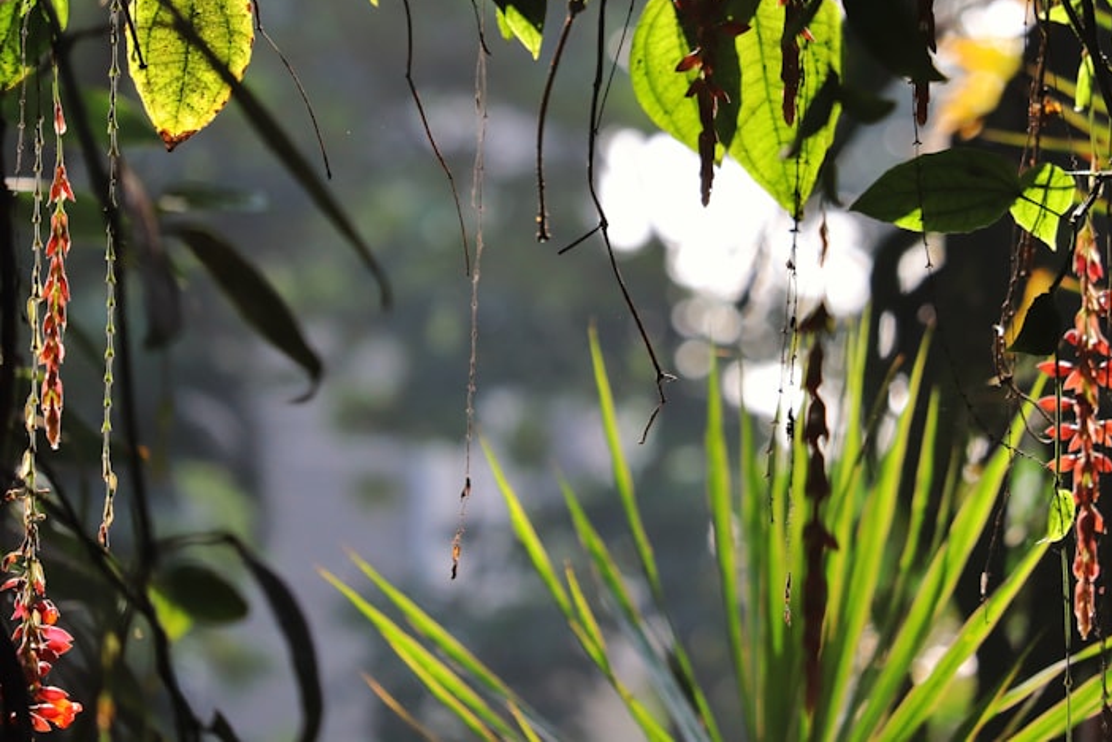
Input: Tell me the distance from the camera to the dried hanging seed string at (113, 283). (in cm) No need to be exact. Spell it out.
Output: One hundred eleven centimetres
Input: How far away does the green leaf at (745, 86) sit from the point where this was shot (cm)? No need to be exact. Spell it out.
Output: One hundred thirty-two centimetres
Input: Distance between the dried hanging seed string at (113, 283) and the green leaf at (745, 86) please
(in cm) No need to be exact. Spell it out.
Output: Thirty-nine centimetres
Input: Could you tell me how far apart the spot at pixel (168, 100) and the yellow-green leaf at (187, 45) really are (cm)? No need to be exact. Spell it out.
Output: Three centimetres
Input: the depth at the yellow-green leaf at (187, 45) (cm)? No need to be exact. Spell it out.
Output: One hundred twenty-eight centimetres
